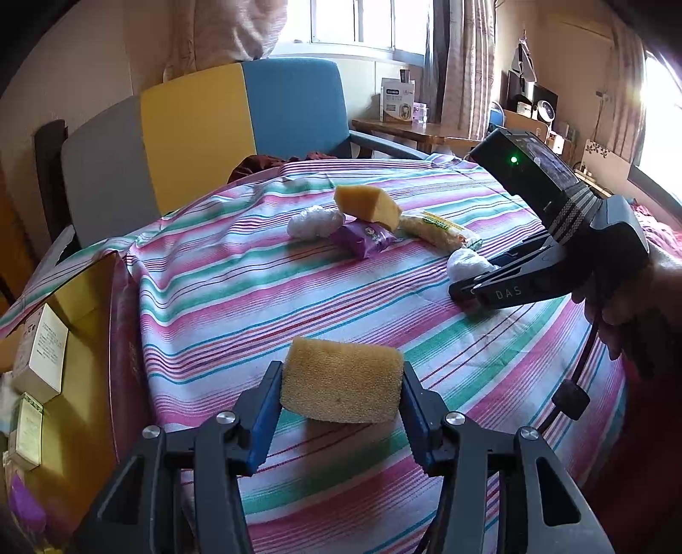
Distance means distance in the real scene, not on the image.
How far is the point at 311,77 located from the point at 271,408?
Answer:
1.061 m
How far is the point at 147,383 located from the point at 150,421?
Answer:
0.029 m
How far is the point at 464,115 located from the point at 462,290?
Answer:
1.574 m
How far does the point at 464,115 lie from the point of view of this shot?
Answer:
1.151 m
does the point at 271,408 sit further than 0.15 m away from the lens
Answer yes or no.
Answer:
No
What's the range from the camera to the point at 311,77?
Answer:
0.709 m
